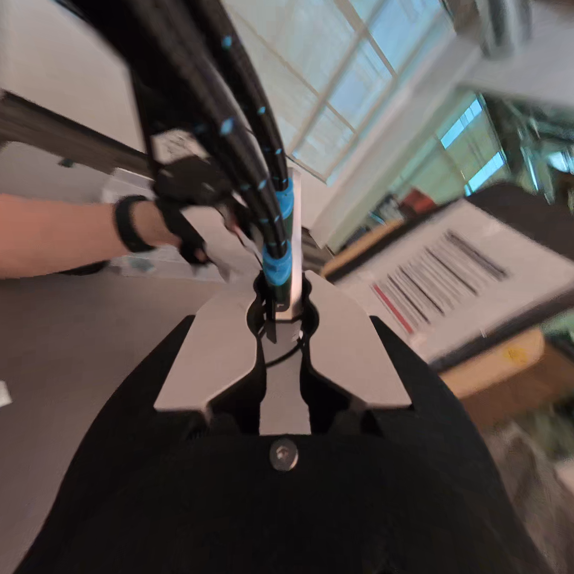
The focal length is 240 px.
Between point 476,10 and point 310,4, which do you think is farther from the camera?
point 476,10

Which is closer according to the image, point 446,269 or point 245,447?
point 245,447

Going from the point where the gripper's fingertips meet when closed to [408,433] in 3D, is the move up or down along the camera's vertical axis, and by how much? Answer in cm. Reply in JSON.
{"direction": "down", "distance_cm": 4.2}

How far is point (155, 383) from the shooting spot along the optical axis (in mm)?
69

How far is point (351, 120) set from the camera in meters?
3.007

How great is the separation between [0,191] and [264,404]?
1.856 ft

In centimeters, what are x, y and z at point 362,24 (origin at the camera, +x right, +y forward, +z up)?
(74.6, 239.0, 260.1)

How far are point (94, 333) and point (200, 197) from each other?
0.882 feet

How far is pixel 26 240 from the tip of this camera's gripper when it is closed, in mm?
312

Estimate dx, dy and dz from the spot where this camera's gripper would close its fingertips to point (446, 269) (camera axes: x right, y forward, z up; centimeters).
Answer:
(28.1, 27.7, 2.3)

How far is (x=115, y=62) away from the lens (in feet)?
6.337

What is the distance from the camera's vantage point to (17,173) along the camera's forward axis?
1.482 feet

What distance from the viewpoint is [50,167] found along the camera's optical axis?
1.691 ft

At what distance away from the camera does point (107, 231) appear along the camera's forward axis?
0.900ft

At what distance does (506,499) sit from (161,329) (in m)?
0.427

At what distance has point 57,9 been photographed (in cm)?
166.8

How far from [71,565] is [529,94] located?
358.0cm

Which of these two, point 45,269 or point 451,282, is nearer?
point 45,269

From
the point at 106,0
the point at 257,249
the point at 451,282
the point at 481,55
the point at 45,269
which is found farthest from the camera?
the point at 481,55

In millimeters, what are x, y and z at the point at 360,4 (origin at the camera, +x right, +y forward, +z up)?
(701, 2280, 2671)

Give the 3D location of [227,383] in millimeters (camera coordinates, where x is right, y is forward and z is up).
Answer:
(-17, 69, -28)

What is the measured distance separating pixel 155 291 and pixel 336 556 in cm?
47.4

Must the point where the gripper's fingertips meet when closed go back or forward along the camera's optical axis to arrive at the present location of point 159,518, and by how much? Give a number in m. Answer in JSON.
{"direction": "back", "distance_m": 0.103}

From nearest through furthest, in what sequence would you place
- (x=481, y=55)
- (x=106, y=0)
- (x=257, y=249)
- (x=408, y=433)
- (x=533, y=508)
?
(x=106, y=0) → (x=408, y=433) → (x=257, y=249) → (x=533, y=508) → (x=481, y=55)

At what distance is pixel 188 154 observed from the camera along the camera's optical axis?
21.8 centimetres

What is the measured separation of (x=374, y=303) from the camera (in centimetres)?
46.8

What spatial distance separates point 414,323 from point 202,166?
1.300ft
